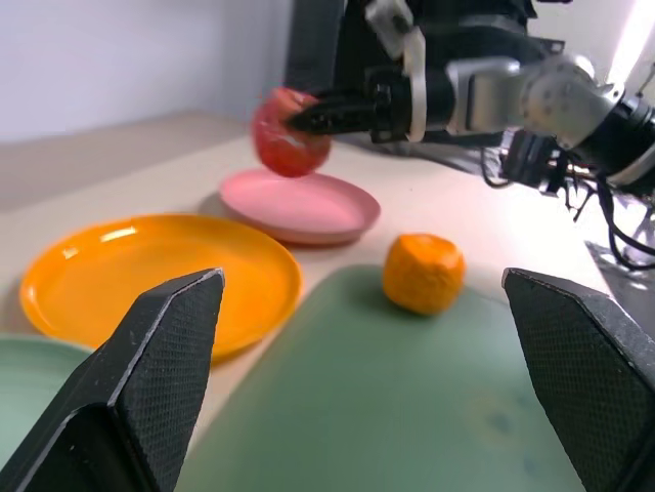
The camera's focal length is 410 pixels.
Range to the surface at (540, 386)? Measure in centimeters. 8.5 centimeters
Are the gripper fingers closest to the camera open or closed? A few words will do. They are open
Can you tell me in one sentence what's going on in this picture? A robot arm holds a round red object over a table with colourful plates and an orange item on a green surface, seen from between two dark gripper fingers.
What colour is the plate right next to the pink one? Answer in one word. Orange
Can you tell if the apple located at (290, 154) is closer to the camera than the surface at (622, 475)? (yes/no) No
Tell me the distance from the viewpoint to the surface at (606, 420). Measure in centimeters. 6.5 centimeters
